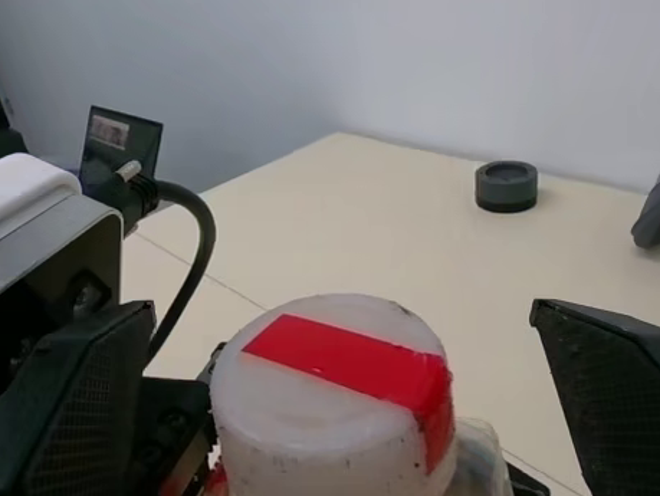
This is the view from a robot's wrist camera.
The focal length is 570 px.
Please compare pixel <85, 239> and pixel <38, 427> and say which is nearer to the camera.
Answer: Pixel <38, 427>
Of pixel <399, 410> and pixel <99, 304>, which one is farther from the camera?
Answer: Pixel <99, 304>
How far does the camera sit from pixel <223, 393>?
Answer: ~9.0 centimeters
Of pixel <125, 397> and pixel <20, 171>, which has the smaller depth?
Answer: Pixel <125, 397>
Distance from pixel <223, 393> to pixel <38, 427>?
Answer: ~3.4 centimeters
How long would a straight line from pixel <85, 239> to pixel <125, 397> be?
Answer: ~4.4 centimeters
